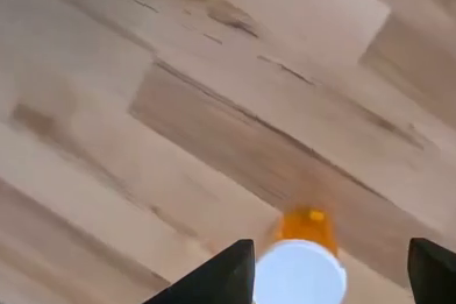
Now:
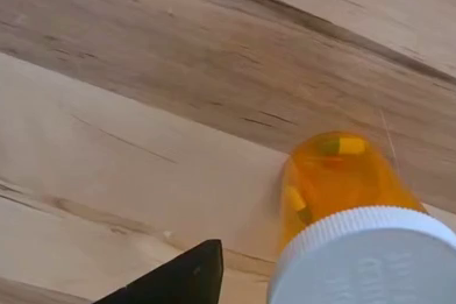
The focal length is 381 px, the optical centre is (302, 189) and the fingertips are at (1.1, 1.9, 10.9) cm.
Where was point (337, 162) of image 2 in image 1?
[307, 223]
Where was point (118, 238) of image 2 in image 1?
[179, 237]
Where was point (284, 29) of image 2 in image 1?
[291, 149]
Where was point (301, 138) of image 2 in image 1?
[291, 206]
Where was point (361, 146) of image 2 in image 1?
[321, 216]
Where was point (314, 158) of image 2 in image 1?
[295, 218]
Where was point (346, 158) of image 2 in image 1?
[312, 222]
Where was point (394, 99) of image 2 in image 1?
[343, 195]
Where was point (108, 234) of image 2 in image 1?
[174, 234]
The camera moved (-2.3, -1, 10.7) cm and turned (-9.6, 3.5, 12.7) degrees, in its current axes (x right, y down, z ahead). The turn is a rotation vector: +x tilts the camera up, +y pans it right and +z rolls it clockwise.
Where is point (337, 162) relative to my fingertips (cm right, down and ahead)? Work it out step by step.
In image 1: (307, 223)
Lens distortion: small
Corrected for the turn = (307, 223) rotated by (9.6, -3.5, -12.7) degrees = (284, 160)
Disparity in x = 284 - 337 = -53 px
Pixels from centre = 284 - 302 = -18 px
Depth = (focal length * move right - pixels from centre * move ahead) / disparity = (381 * (-2.3) - (-18) * 10.7) / (-53) = (-876.3 - (-192.6)) / (-53) = -683.7 / (-53) = 12.9 cm
Right of the camera = (x - centre x) * depth / focal length = (337 - 302) * 12.9 / 381 = 1.2 cm
Down from the camera = (y - centre y) * depth / focal length = (162 - 189) * 12.9 / 381 = -0.9 cm
From the fingertips = (right, down, depth) - fingertips = (1.2, -0.9, 12.9) - (1.1, 1.9, 10.9) = (0.1, -2.8, 2.0) cm
Between the fingers? no
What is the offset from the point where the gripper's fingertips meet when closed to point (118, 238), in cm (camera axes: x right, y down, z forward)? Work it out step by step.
In image 1: (179, 237)
Lens distortion: small
Corrected for the turn = (179, 237) rotated by (9.6, -3.5, -12.7) degrees = (161, 202)
Disparity in x = 161 - 118 = 43 px
Pixels from centre = 161 - 302 = -141 px
Depth = (focal length * move right - pixels from centre * move ahead) / disparity = (381 * (-2.3) - (-141) * 10.7) / 43 = (-876.3 - (-1508.7)) / 43 = 632.4 / 43 = 14.7 cm
Right of the camera = (x - centre x) * depth / focal length = (118 - 302) * 14.7 / 381 = -7.1 cm
Down from the camera = (y - centre y) * depth / focal length = (238 - 189) * 14.7 / 381 = 1.9 cm
From the fingertips = (right, down, depth) - fingertips = (-7.1, 1.9, 14.7) - (1.1, 1.9, 10.9) = (-8.2, 0.0, 3.8) cm
Between the fingers? no
